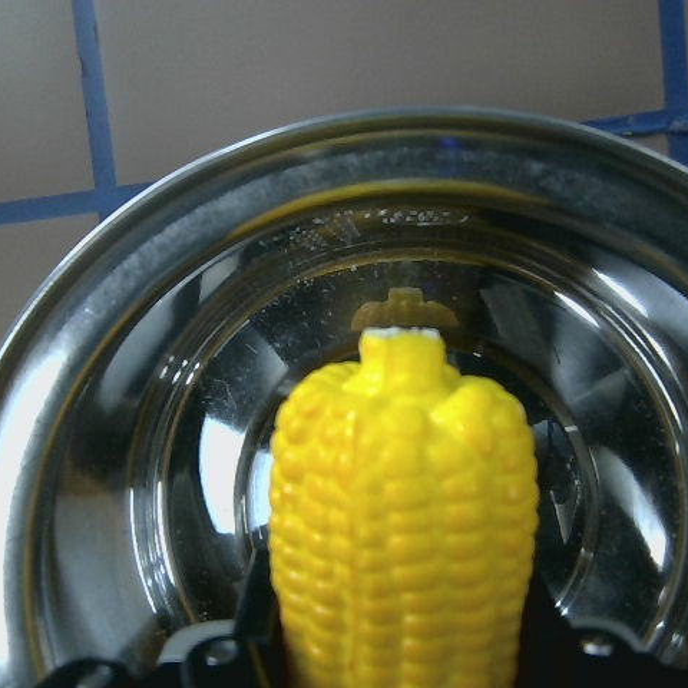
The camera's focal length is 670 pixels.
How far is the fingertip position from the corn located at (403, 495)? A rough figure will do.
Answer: From the end effector fingertips to the corn located at (403, 495) it is 6 centimetres.
